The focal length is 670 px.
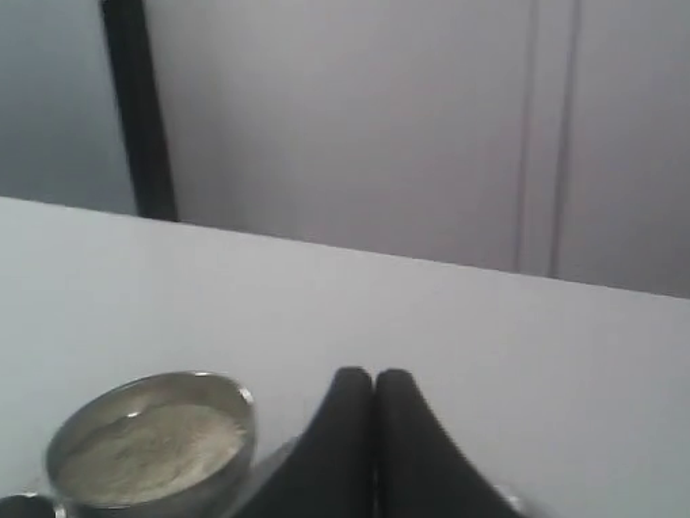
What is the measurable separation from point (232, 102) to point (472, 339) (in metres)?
0.593

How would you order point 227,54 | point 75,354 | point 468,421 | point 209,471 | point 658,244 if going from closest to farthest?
point 209,471
point 468,421
point 75,354
point 658,244
point 227,54

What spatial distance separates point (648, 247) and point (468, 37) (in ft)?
1.193

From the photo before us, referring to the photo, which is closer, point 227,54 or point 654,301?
point 654,301

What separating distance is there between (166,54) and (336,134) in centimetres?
31.3

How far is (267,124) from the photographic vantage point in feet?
3.456

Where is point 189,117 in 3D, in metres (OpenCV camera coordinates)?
(-0.258, -0.235, 1.112)

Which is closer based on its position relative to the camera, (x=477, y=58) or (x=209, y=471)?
(x=209, y=471)

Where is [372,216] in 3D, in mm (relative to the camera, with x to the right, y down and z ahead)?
(42, -66, 1032)

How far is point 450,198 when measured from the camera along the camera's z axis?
967mm

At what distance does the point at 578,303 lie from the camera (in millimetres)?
744

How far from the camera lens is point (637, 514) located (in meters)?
0.466

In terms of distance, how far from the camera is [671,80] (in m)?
0.779

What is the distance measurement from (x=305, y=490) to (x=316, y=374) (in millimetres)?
570

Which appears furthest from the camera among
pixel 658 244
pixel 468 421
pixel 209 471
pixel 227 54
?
pixel 227 54

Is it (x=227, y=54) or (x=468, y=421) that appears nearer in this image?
(x=468, y=421)

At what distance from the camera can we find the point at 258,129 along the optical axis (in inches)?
41.95

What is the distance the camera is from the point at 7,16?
1146mm

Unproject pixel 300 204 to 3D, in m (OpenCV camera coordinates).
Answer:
(-0.073, -0.089, 1.085)

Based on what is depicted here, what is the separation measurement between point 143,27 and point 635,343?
0.857m

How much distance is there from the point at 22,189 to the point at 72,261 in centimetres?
47.3

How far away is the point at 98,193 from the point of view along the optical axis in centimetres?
123.9

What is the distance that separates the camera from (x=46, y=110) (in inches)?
47.33
